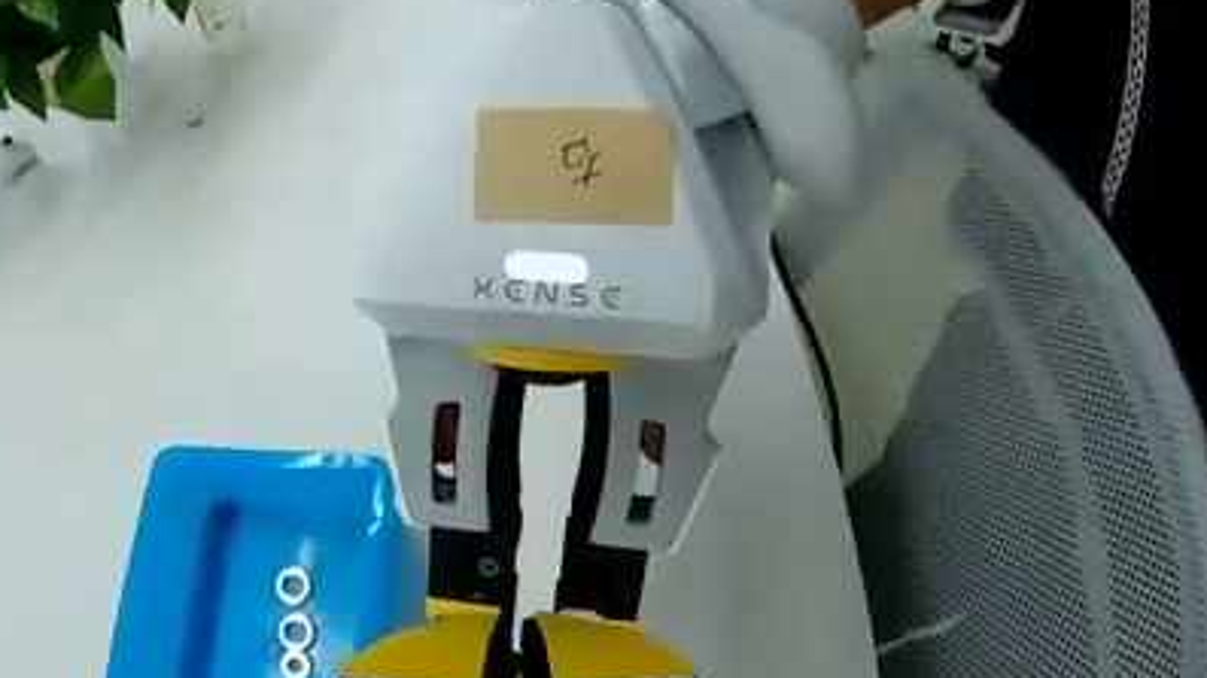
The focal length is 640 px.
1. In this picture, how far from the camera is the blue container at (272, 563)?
28.8 cm
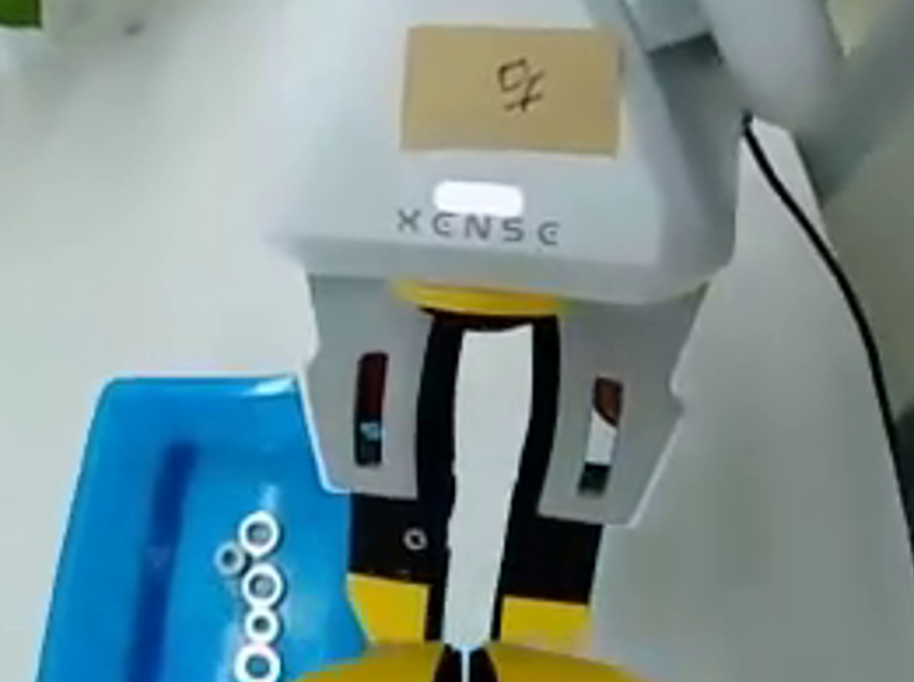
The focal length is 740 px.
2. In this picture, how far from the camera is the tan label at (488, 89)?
8.3 cm
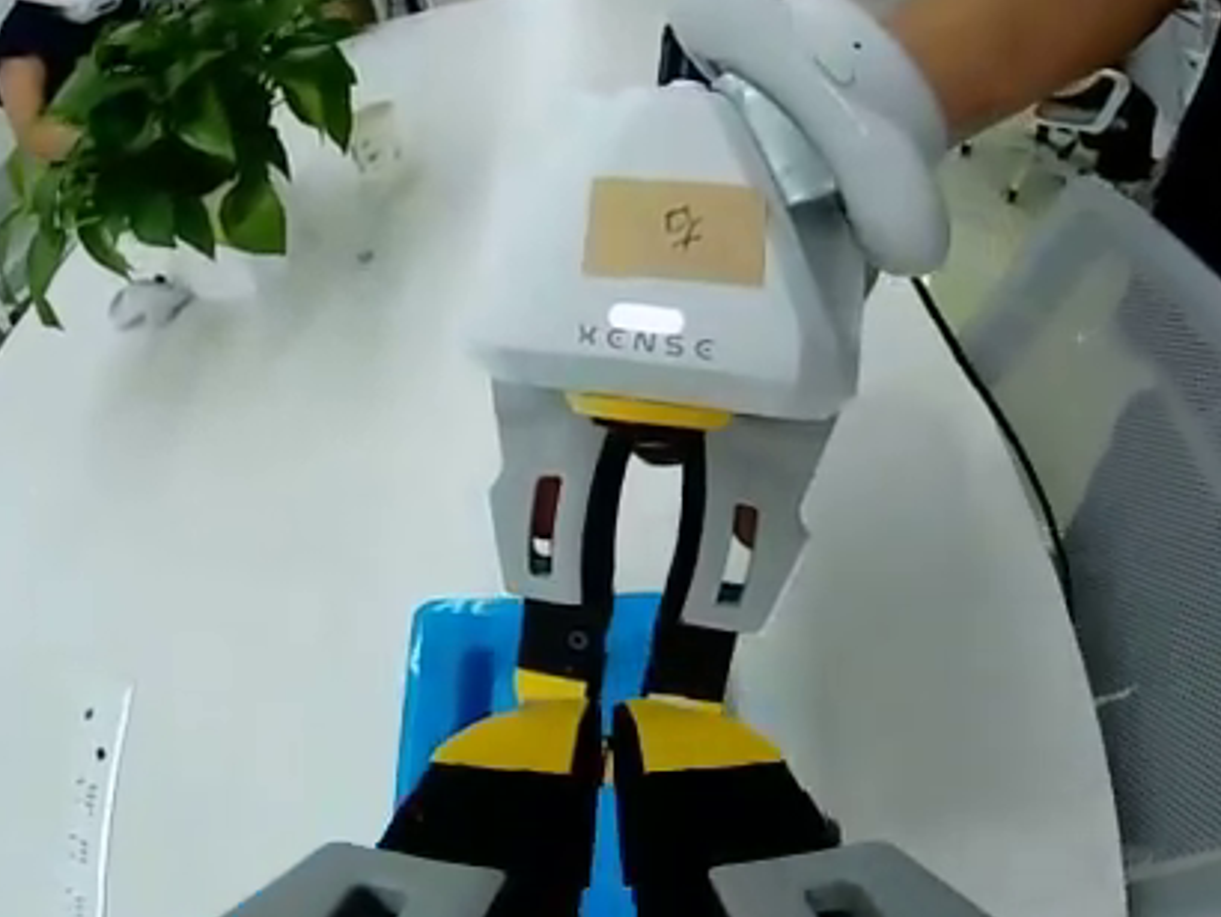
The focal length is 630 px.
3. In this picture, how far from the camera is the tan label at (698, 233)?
8.8 cm
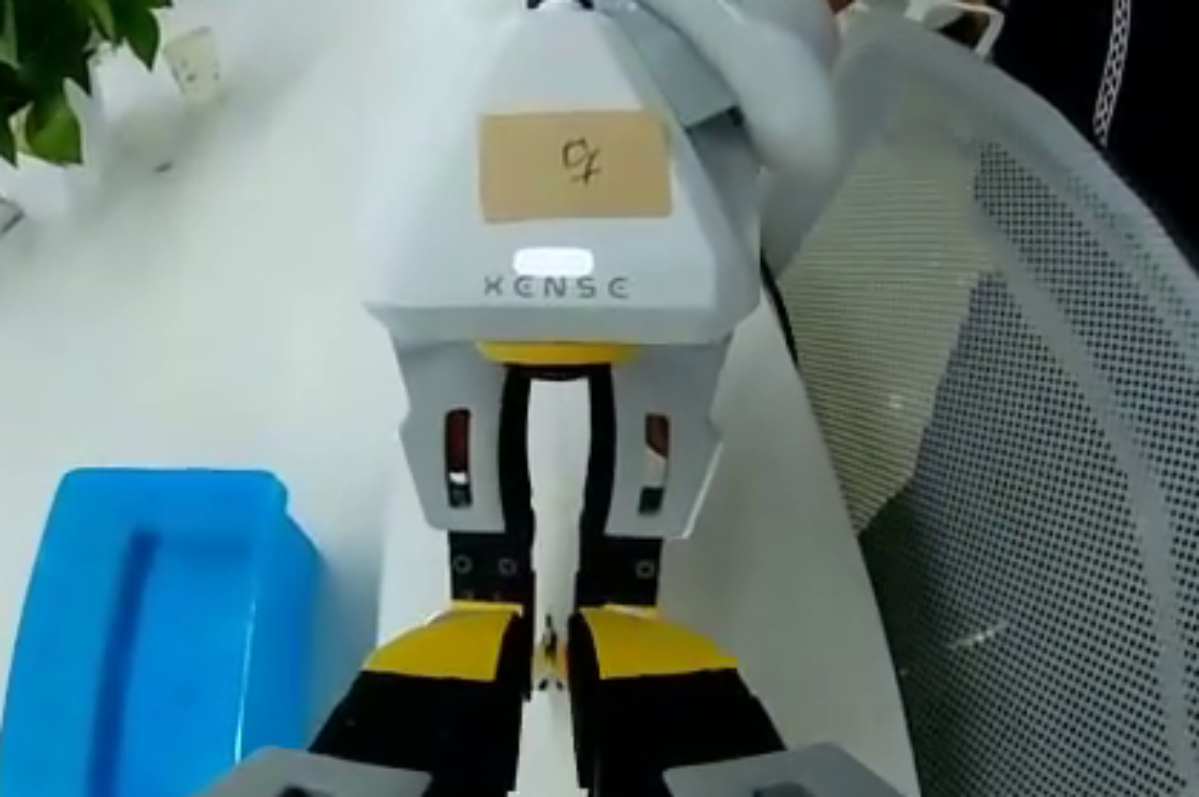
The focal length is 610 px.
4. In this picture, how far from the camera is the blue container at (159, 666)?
19.3 cm
